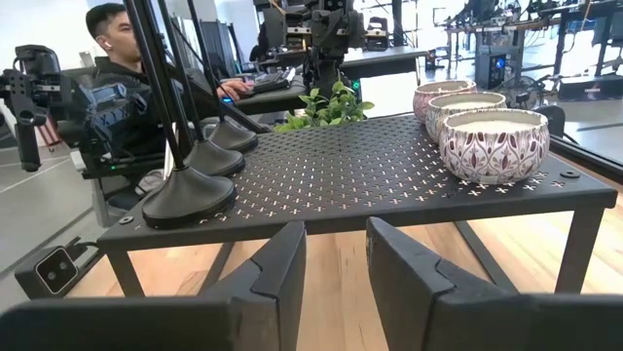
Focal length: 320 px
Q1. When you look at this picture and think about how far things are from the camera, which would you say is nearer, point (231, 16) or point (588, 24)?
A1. point (588, 24)

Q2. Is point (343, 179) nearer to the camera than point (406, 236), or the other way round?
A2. point (406, 236)

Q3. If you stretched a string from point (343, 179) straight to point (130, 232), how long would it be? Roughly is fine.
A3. 6 in

